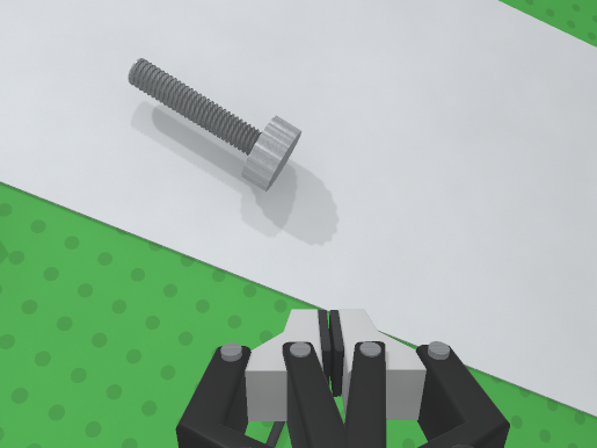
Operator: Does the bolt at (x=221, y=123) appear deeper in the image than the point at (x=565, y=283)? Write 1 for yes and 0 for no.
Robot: 0
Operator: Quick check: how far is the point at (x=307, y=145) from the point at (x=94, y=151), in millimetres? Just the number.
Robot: 92
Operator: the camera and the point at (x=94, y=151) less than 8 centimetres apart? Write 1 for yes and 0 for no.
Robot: 0
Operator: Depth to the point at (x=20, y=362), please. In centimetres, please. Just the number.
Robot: 17.1
